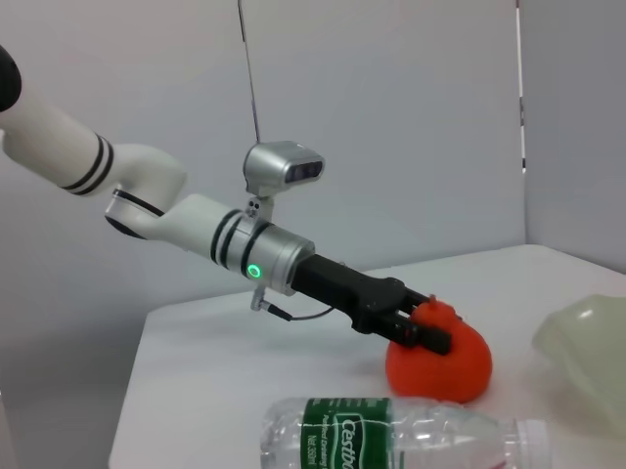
- Find an orange. Give the pixel, then the depth in inches.
= <440, 366>, 18.6 inches
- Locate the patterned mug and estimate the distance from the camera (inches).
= No patterned mug in view.
- Find the bottle. Give the pixel, then the depth in inches.
= <391, 435>, 13.8 inches
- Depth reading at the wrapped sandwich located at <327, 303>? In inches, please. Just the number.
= Wrapped sandwich not visible.
